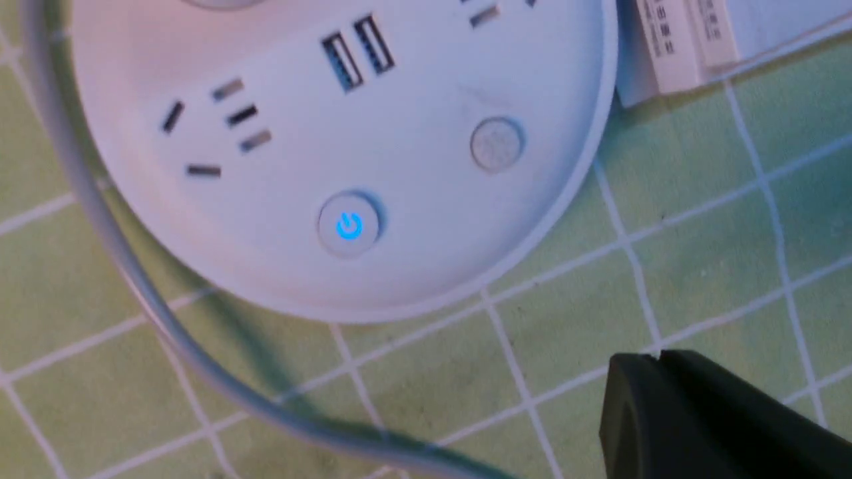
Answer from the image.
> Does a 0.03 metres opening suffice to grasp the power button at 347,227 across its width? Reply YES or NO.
YES
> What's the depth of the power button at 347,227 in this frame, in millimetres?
Approx. 157 millimetres
